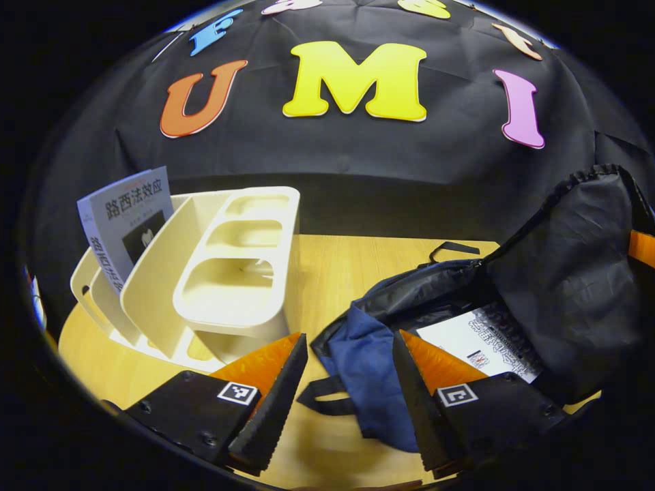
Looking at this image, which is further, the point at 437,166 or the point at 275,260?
the point at 437,166

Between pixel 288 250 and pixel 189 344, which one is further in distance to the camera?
pixel 189 344

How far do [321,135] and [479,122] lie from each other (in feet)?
1.275

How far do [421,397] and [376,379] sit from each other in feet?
0.480

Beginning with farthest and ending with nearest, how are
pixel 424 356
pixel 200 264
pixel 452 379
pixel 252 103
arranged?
pixel 252 103 → pixel 200 264 → pixel 424 356 → pixel 452 379

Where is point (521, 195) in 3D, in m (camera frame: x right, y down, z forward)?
(0.514, -0.160, 0.389)

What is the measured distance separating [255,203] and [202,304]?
174 millimetres

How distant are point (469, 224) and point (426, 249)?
158 mm

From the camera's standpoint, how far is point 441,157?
41.4cm

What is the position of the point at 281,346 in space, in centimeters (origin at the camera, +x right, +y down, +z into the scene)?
(-3.0, 7.0, 11.9)

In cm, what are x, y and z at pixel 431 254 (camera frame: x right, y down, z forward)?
(24.5, 2.3, 46.8)

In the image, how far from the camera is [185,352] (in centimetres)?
21.8

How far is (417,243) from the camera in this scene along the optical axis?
0.524 metres

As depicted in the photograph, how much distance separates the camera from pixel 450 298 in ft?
0.831

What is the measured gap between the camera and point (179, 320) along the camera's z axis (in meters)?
0.252

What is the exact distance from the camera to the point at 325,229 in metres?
0.552

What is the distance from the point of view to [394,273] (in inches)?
16.33

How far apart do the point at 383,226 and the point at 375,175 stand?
15.1cm

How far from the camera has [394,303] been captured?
0.239 m

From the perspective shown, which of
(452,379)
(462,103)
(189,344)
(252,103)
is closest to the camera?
(452,379)

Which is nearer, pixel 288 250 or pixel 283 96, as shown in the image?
pixel 288 250

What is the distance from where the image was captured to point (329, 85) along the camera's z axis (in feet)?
1.230

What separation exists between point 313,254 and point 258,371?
1.311 feet
